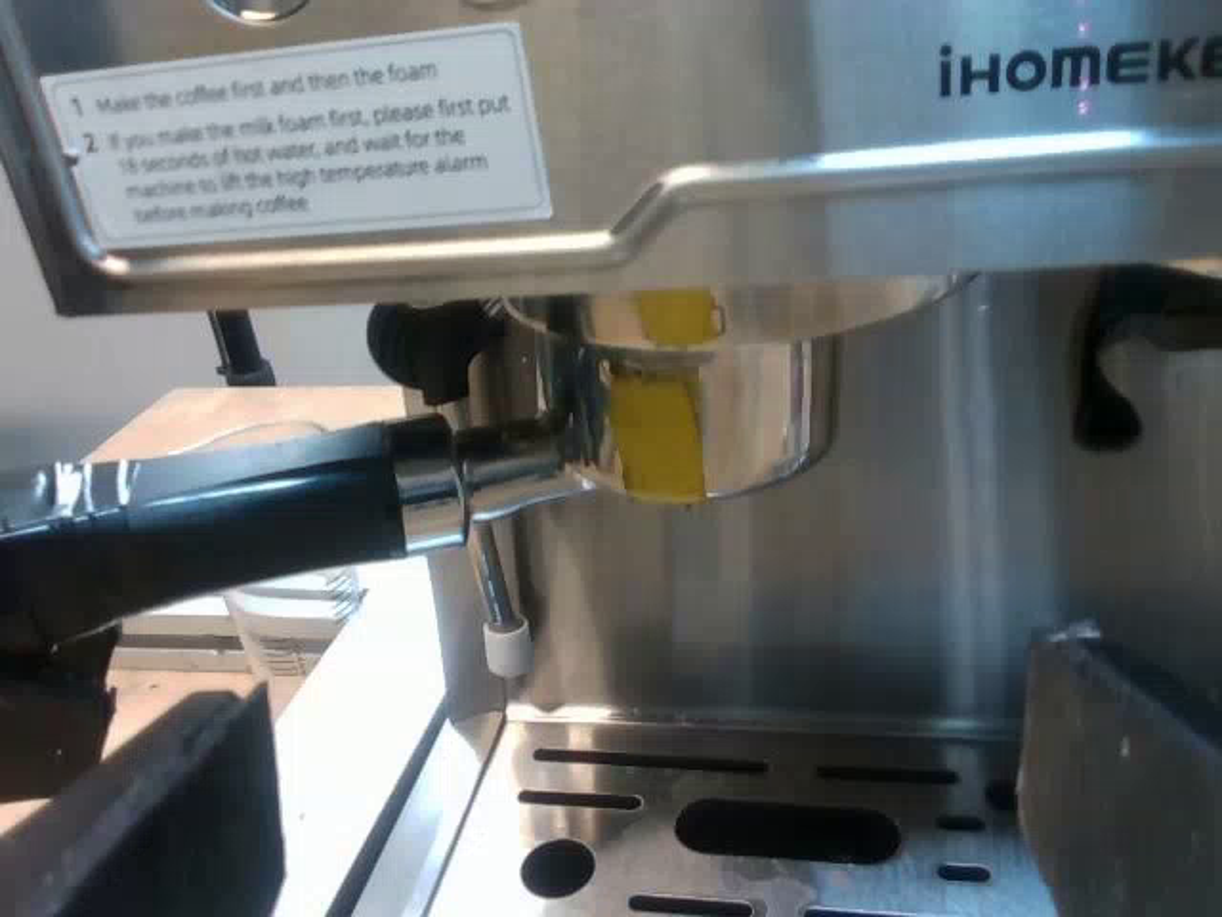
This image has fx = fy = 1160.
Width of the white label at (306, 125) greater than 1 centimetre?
Yes.

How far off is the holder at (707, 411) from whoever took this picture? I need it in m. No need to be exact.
0.22 metres.

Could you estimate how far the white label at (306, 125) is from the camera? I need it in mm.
160 millimetres.

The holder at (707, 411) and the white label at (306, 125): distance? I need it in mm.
91 millimetres.

